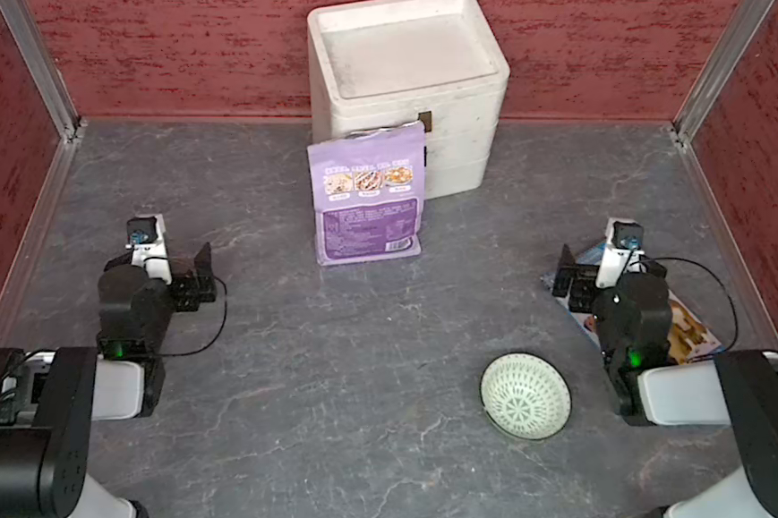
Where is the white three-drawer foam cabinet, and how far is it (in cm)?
(438, 61), 98.8 cm
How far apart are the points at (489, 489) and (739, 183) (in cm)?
69.5
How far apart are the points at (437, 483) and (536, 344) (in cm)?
25.0
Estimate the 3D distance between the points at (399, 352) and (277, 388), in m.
0.18
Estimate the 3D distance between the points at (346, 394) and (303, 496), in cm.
14.2
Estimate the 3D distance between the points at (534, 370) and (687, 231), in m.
0.41
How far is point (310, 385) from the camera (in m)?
0.91
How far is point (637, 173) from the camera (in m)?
1.17
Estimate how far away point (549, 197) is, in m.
1.13
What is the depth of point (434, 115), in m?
0.96
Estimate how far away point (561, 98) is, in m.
1.23
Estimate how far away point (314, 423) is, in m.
0.88
